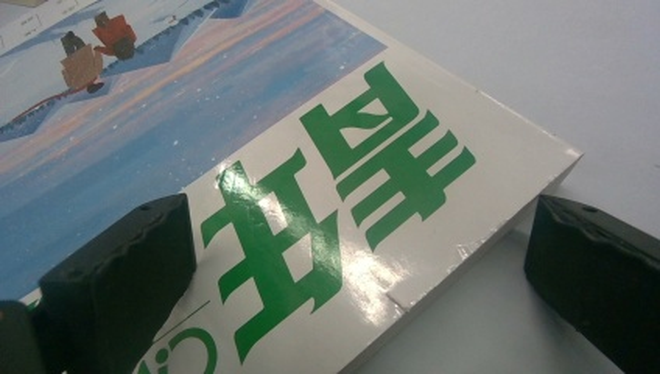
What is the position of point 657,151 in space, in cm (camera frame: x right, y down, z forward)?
(10.1, -1.1, 10.4)

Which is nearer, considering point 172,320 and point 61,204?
point 172,320

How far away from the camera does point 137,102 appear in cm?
13.7

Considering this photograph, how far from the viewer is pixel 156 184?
0.370ft

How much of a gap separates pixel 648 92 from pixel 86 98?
21.6cm

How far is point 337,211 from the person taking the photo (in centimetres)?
9.5

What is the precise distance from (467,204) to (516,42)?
0.296 feet

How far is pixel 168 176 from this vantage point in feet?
0.372

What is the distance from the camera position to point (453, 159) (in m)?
0.096

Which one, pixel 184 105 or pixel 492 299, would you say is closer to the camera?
pixel 492 299

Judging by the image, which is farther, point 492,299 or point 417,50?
point 417,50

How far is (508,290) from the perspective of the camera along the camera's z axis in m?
0.092

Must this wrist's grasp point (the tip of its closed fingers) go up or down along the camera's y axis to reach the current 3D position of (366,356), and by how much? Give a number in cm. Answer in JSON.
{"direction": "down", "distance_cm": 3.3}

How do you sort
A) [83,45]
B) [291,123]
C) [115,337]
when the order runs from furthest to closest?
1. [83,45]
2. [291,123]
3. [115,337]

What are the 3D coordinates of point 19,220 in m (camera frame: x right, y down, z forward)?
(-0.107, 0.012, 0.116)

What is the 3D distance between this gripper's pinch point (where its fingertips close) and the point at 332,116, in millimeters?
31

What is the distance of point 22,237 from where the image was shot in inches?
4.41

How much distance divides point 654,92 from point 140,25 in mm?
216

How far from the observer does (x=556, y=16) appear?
0.141 metres

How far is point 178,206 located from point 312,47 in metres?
0.087

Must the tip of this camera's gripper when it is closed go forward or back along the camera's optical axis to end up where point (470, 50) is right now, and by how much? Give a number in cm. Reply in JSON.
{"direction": "forward", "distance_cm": 2.8}

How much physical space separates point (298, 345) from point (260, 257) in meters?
0.025

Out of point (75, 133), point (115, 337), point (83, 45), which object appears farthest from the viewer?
point (83, 45)

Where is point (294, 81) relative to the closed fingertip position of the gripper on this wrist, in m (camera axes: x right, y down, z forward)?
(-0.022, -0.045, 0.013)

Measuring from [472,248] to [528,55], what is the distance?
0.095 meters

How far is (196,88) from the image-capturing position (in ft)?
0.441

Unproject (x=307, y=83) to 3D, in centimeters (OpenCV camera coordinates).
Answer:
(-0.8, -3.8, 12.4)
